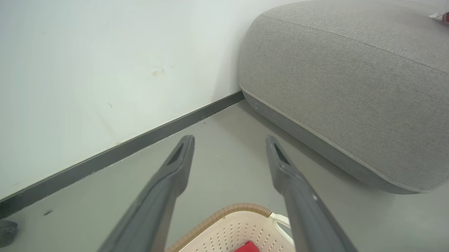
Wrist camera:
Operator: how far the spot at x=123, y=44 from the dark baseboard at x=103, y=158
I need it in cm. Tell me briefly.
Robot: Estimated: 27.8cm.
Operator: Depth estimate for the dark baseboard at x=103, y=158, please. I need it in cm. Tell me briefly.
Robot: Looks like 44.5cm.
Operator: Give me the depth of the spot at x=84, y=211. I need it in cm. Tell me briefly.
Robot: Estimated at 38.2cm.
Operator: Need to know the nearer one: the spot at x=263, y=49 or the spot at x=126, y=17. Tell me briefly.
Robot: That would be the spot at x=126, y=17.
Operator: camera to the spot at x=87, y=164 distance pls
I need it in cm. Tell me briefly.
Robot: It's roughly 42.6cm from the lens.
